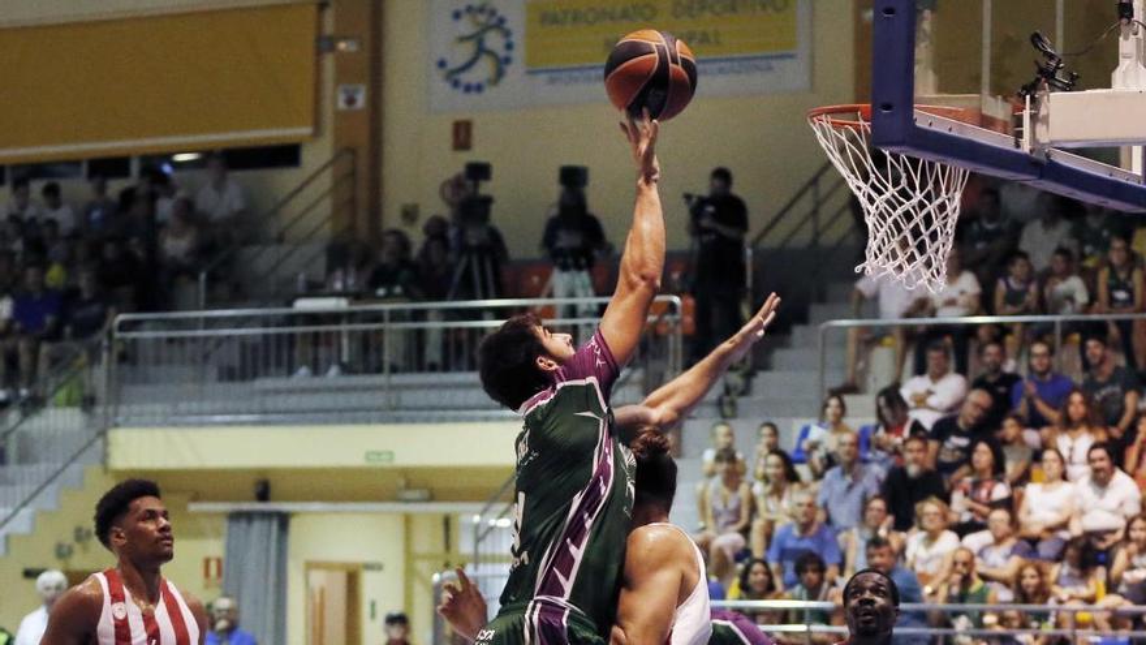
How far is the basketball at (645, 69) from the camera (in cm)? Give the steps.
Edges: (603, 75), (698, 75)
Actual size ≈ 27.4 cm
Size in the image = 698 − 603 = 95 px
Focal length ≈ 2080 px
Depth = focal length × actual size ÷ size in the image = 2080 × 27.4 ÷ 95 = 599.9 cm
